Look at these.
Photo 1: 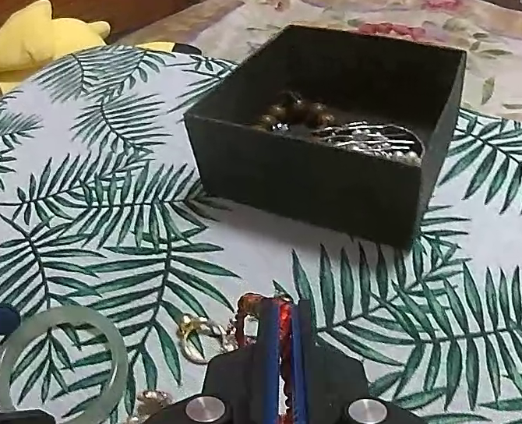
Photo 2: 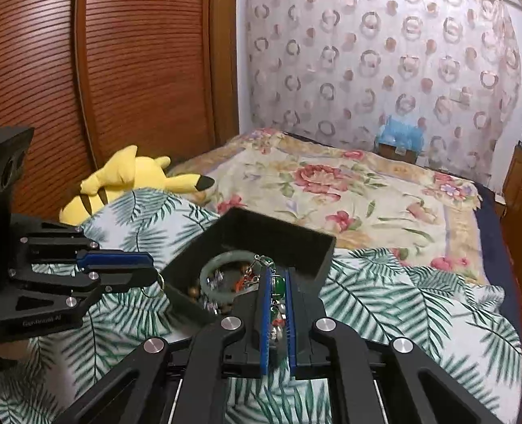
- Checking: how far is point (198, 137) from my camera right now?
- 130.0 cm
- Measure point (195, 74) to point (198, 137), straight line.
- 35.2 cm
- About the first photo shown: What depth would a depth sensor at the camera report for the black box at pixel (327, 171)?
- 22.5 cm
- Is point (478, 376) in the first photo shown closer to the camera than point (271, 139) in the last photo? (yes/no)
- yes
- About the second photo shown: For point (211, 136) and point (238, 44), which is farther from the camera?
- point (238, 44)
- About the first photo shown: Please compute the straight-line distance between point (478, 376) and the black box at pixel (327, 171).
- 11.7 cm
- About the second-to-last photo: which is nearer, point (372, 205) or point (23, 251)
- point (372, 205)
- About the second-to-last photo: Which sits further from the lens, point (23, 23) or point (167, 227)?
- point (23, 23)
